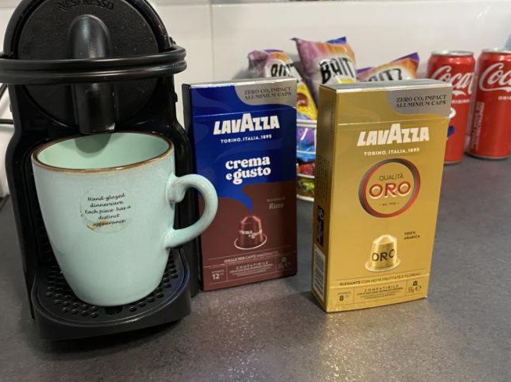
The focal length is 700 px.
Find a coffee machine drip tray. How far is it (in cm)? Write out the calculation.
Pixel: (106, 319)
Endpoints: (34, 312), (189, 297)
Size in the image = √((189 - 34)² + (312 - 297)²) = 156 px
Real size ≈ 9.4 cm
Depth = focal length × real size / size in the image = 700 × 9.4 / 156 = 42.2 cm
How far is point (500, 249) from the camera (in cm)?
54.3
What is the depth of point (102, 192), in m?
0.390
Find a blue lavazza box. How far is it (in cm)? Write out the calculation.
Pixel: (246, 176)
Endpoints: (241, 81), (252, 281)
Size in the image = √((252 - 241)² + (281 - 81)²) = 200 px
Real size ≈ 13.7 cm
Depth = focal length × real size / size in the image = 700 × 13.7 / 200 = 48.0 cm
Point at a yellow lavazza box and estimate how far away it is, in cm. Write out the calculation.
Pixel: (377, 191)
Endpoints: (360, 308), (393, 83)
Size in the image = √((393 - 360)² + (308 - 83)²) = 227 px
Real size ≈ 14.4 cm
Depth = focal length × real size / size in the image = 700 × 14.4 / 227 = 44.4 cm
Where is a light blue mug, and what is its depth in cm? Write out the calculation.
Pixel: (115, 212)
Endpoints: (98, 135), (132, 301)
Size in the image = √((132 - 98)² + (301 - 135)²) = 169 px
Real size ≈ 9.8 cm
Depth = focal length × real size / size in the image = 700 × 9.8 / 169 = 40.6 cm
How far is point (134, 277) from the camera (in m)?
0.417
